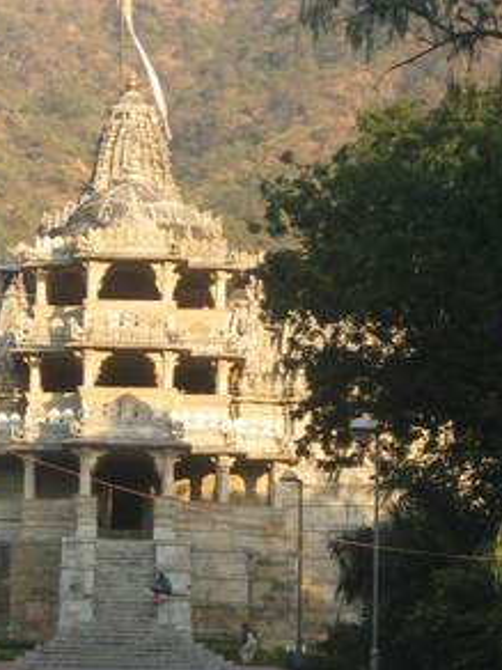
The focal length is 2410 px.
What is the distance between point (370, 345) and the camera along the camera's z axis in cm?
3868

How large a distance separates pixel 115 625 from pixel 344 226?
66.8 feet

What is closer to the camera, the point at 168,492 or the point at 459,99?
the point at 459,99

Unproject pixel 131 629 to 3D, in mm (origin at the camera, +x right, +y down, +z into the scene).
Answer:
(-2835, 6997, 57465)

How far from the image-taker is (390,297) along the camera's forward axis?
114ft

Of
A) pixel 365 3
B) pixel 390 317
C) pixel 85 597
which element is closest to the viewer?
pixel 365 3

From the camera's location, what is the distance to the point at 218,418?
64306 millimetres

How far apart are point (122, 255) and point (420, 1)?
34566 mm

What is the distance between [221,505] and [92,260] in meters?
7.57

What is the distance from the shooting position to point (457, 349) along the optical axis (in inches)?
1350

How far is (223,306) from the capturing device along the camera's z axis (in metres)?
66.9

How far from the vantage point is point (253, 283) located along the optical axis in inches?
2739

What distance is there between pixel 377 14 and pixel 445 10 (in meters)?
1.11

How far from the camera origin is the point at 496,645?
30.5 m

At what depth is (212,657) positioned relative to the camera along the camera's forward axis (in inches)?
2159

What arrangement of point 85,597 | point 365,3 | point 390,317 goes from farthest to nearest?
point 85,597 > point 390,317 > point 365,3

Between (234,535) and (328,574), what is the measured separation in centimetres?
300

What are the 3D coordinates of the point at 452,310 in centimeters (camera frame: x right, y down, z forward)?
(283, -34, 3401)

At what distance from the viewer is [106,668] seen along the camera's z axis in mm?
52858

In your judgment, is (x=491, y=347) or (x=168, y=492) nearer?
(x=491, y=347)

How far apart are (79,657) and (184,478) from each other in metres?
12.9

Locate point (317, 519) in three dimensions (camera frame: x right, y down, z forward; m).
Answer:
(1.76, 4.91, 64.50)

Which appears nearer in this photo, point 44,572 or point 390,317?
point 390,317
